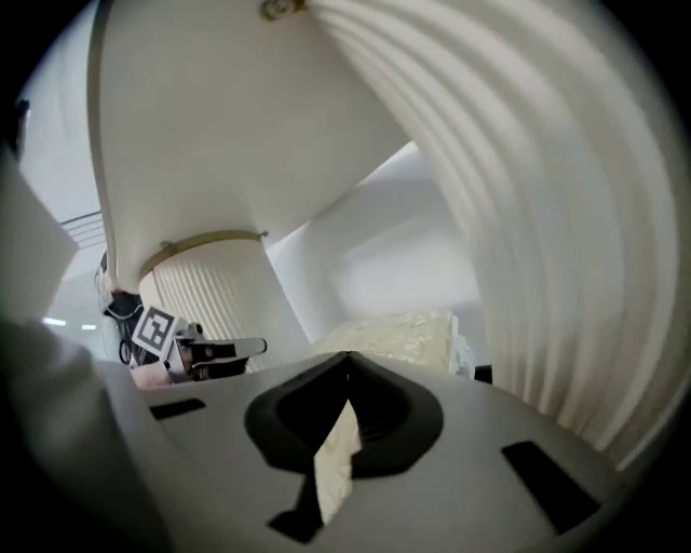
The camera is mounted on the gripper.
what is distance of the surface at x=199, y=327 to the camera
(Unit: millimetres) 204 millimetres
